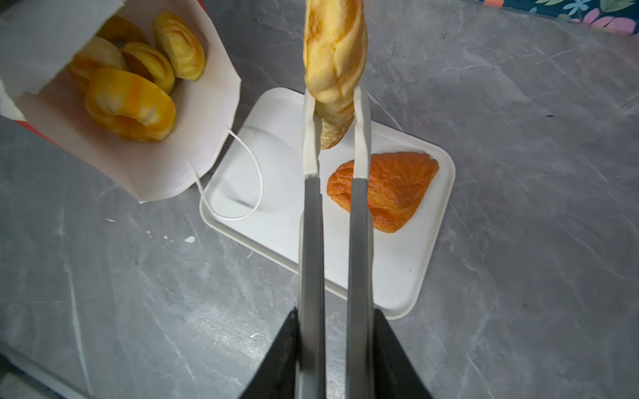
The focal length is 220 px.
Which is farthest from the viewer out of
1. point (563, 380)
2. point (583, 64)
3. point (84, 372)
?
point (583, 64)

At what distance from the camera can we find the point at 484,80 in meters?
0.352

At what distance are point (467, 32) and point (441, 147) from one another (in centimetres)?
21.2

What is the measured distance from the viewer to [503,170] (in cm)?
31.1

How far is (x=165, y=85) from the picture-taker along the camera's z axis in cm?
30.0

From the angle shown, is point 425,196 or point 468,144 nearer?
point 425,196

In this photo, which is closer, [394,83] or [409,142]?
[409,142]

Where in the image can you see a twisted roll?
[333,68]

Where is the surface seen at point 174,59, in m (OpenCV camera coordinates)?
(-0.209, -0.163, 0.291)

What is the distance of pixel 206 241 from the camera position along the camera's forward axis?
1.001 ft

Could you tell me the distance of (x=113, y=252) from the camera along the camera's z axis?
0.308m

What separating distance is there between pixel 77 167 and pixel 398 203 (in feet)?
1.587

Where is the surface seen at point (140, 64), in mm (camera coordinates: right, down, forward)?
(-247, -152, 283)

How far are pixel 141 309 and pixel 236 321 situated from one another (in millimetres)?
127

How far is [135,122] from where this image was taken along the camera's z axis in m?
0.285

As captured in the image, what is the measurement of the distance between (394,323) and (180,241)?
29.8cm

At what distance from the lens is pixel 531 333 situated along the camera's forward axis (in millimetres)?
257

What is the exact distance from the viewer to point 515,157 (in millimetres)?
315
